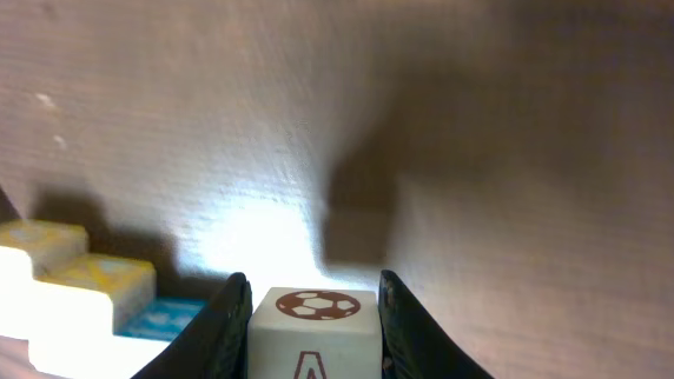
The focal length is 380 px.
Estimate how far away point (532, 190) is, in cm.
12.8
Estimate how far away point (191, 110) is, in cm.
14.4
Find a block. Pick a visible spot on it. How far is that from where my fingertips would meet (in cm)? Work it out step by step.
Where the fingertips would meet: pixel (306, 306), depth ≈ 9.5 cm
Block: pixel (315, 330), depth ≈ 7.8 cm
Ahead = object depth − fingertip depth = 7.8 − 9.5 = -1.7 cm
Right of the fingertips ≈ 0.2 cm
Down from the fingertips ≈ -0.1 cm
Total distance = √(ahead² + right² + down²) = √((-1.7)² + 0.2² + (-0.1)²) = 1.7 cm
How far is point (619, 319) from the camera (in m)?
0.13
